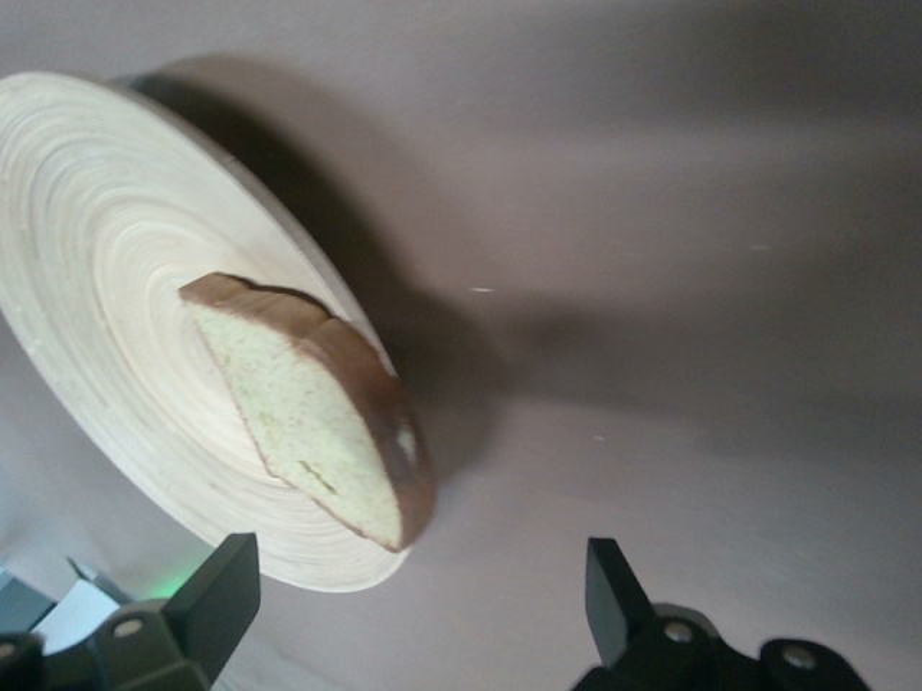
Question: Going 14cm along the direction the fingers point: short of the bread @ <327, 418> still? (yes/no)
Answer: no

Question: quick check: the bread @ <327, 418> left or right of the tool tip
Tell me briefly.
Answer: My answer: left.

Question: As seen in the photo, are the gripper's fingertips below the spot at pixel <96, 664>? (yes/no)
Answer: No.

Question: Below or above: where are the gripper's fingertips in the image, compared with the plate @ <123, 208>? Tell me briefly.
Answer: The gripper's fingertips appear below the plate @ <123, 208> in the image.

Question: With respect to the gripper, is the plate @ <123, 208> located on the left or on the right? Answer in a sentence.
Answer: The answer is left.

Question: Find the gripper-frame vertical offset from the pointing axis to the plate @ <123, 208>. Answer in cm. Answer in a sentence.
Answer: Go 11.6cm up.

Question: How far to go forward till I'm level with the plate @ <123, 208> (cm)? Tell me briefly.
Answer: Approximately 12.8cm.

